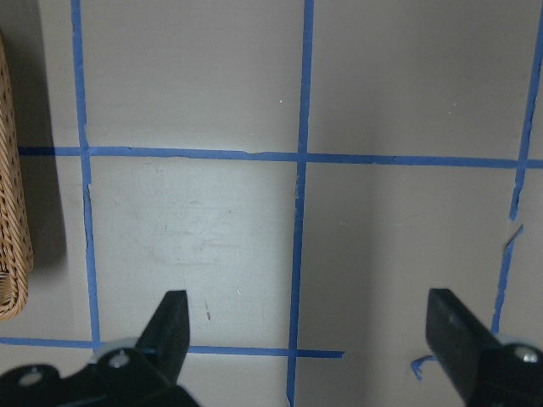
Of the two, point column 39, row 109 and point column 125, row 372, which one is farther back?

Point column 39, row 109

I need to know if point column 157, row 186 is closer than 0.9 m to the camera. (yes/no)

Yes

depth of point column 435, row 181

~0.437 m

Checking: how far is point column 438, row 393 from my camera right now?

~0.490 m

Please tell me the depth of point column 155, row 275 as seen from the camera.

~0.467 m

